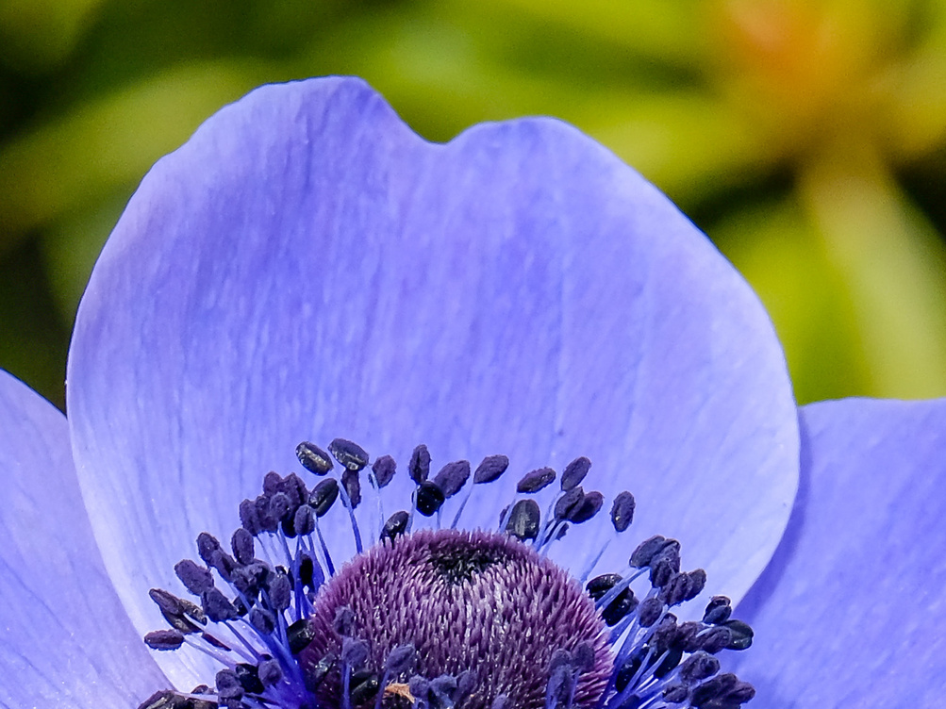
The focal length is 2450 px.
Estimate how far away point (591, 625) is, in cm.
10.4
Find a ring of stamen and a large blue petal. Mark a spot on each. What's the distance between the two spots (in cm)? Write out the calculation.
Ring of stamen: pixel (446, 692), depth ≈ 9.9 cm
Large blue petal: pixel (418, 330), depth ≈ 10.9 cm
Offset across the image ≈ 1.6 cm
Depth offset = 10.9 − 9.9 = 1.0 cm
Straight-line distance = √(offset across the image² + depth offset²) = √(1.6² + 1.0²) = 1.9 cm
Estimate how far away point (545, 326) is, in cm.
11.1
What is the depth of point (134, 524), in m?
0.103
